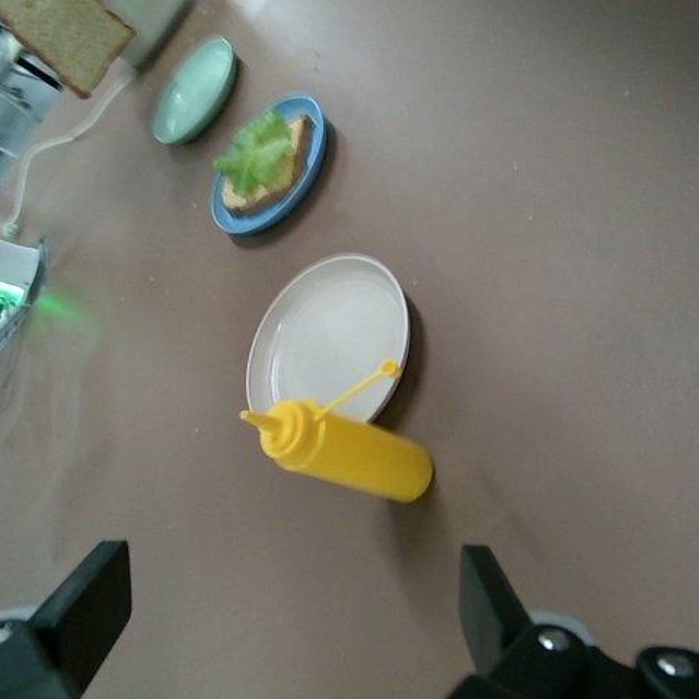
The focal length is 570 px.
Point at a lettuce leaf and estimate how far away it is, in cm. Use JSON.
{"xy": [264, 141], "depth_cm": 71.0}
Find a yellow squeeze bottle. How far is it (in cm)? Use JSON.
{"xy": [312, 440], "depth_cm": 34.3}
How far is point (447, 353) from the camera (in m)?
0.473
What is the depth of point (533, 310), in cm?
43.6
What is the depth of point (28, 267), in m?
1.196
